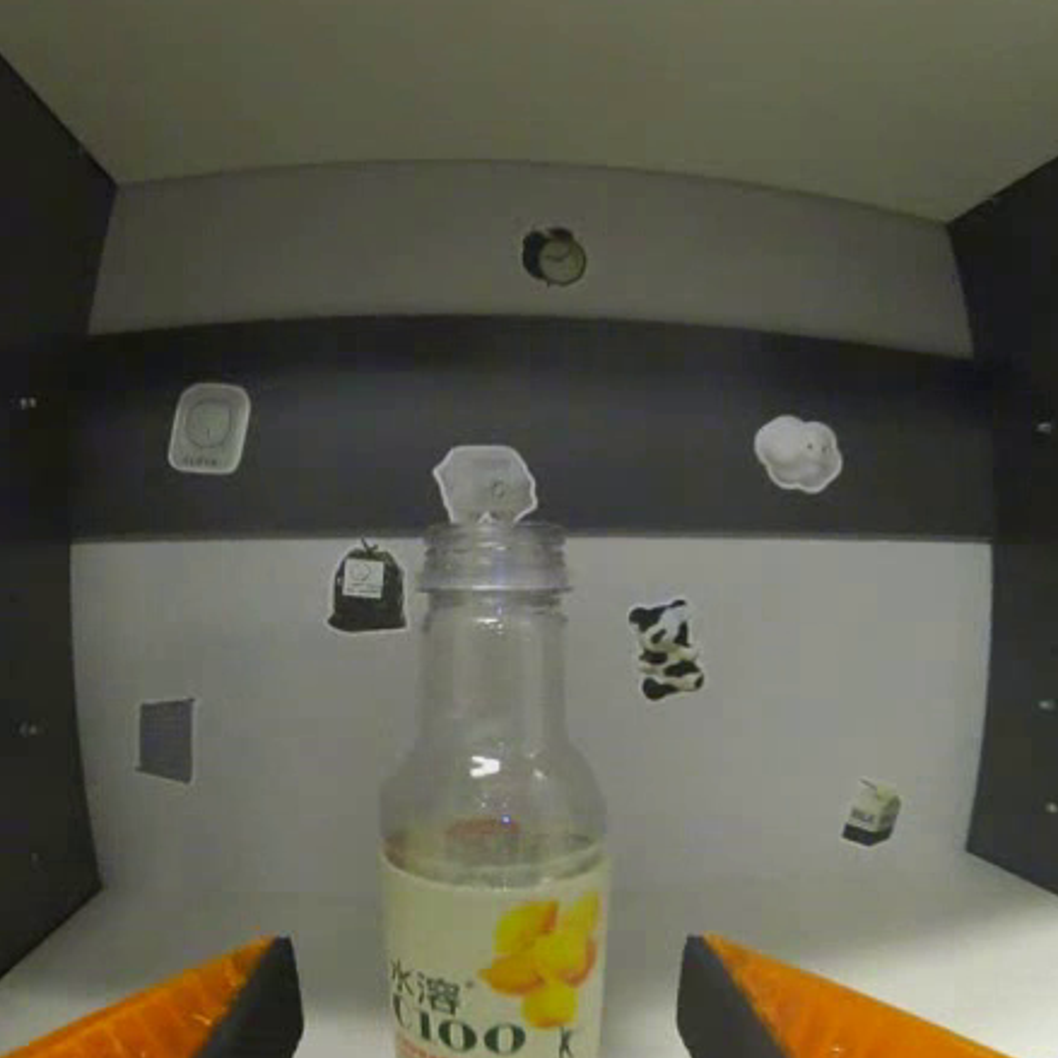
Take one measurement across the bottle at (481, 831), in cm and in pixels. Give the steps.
Physical span ≈ 5.2 cm
Endpoints: (384, 834), (606, 829)
Span in pixels = √((606 − 384)² + (834 − 829)²) = 222 px
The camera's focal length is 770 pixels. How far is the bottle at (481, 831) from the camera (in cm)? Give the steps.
Depth = focal length × physical span ÷ span in pixels = 770 × 5.2 ÷ 222 = 18.0 cm
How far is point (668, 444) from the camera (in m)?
0.332
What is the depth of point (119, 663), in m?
0.325
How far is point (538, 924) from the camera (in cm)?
16.4
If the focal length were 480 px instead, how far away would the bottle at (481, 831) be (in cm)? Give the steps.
Depth = focal length × physical span ÷ span in pixels = 480 × 5.2 ÷ 222 = 11.2 cm
